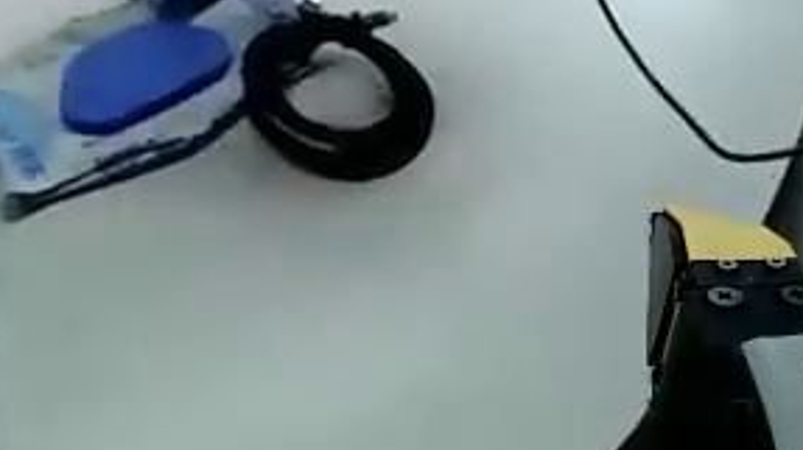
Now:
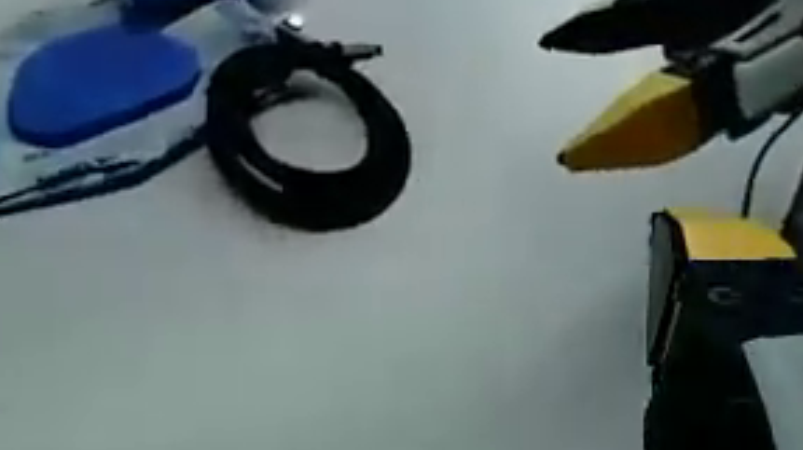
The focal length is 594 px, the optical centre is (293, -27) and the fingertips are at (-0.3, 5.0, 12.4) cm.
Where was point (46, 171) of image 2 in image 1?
[102, 155]
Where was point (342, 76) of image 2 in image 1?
[364, 44]
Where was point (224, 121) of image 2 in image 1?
[260, 94]
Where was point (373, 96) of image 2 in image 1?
[394, 58]
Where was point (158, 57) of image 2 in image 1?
[191, 45]
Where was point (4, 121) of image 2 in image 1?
[57, 116]
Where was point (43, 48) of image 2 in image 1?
[86, 49]
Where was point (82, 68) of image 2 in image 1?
[123, 62]
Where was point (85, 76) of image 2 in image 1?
[127, 69]
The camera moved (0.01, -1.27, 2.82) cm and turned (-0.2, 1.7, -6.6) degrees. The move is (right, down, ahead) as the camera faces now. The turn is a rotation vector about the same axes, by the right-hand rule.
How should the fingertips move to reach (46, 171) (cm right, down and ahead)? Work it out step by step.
Match in image 1: (102, 155)
Lens distortion: too large to triangulate
Depth ≈ 24.4 cm
Right of the camera ≈ -11.3 cm
Down from the camera ≈ 9.1 cm
From the fingertips = (right, down, depth) - fingertips = (-11.3, 9.1, 24.4) - (-0.3, 5.0, 12.4) = (-11.0, 4.1, 12.0) cm
Between the fingers? no
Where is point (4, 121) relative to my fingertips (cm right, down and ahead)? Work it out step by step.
Match in image 1: (57, 116)
Lens distortion: too large to triangulate
Depth ≈ 26.8 cm
Right of the camera ≈ -14.7 cm
Down from the camera ≈ 7.5 cm
From the fingertips = (right, down, depth) - fingertips = (-14.7, 7.5, 26.8) - (-0.3, 5.0, 12.4) = (-14.4, 2.5, 14.4) cm
Between the fingers? no
